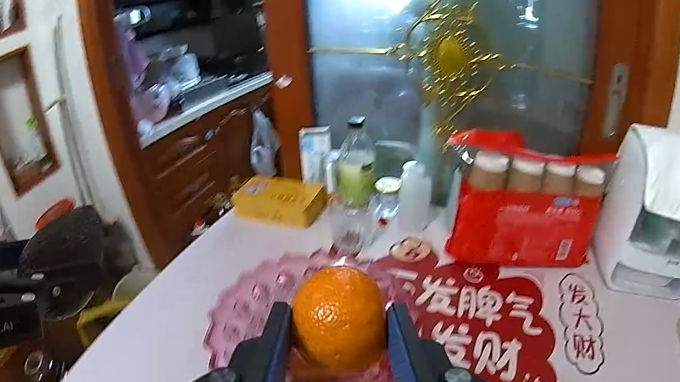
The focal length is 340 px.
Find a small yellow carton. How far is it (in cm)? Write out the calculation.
Pixel: (286, 201)
Edges: (235, 192), (323, 208)
Size in the image = √((323 - 235)² + (208 - 192)²) = 89 px
Actual size ≈ 19.7 cm
Depth = focal length × actual size / size in the image = 340 × 19.7 / 89 = 75.3 cm
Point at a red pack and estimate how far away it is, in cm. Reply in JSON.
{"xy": [501, 226], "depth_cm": 52.6}
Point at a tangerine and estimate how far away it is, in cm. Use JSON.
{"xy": [338, 310], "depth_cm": 11.2}
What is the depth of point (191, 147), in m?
1.518
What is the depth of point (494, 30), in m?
0.528
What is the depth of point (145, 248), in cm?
136.5
